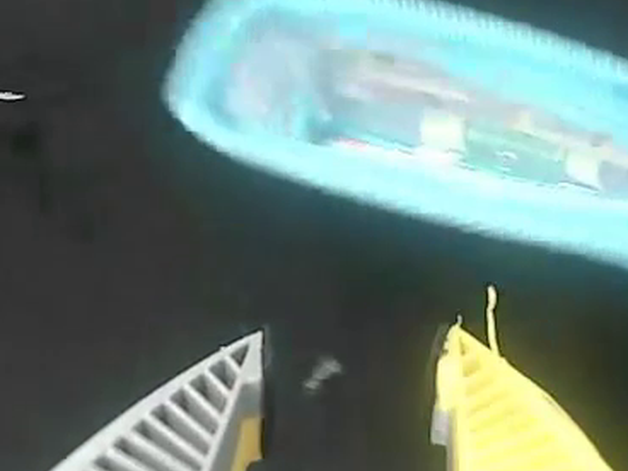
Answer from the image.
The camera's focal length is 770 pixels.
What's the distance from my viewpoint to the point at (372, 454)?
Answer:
Approx. 30.2 cm.
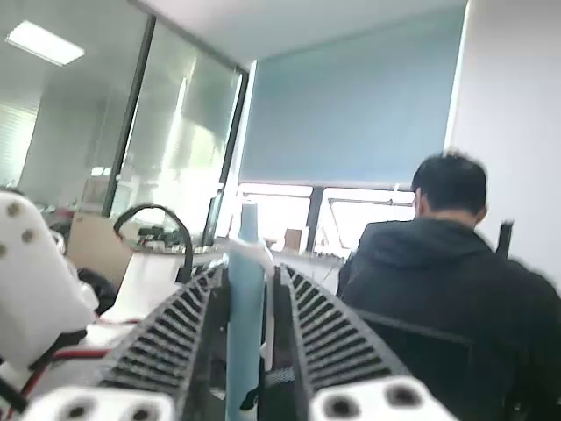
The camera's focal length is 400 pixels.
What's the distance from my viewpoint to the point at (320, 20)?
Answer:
Approx. 268.6 cm.
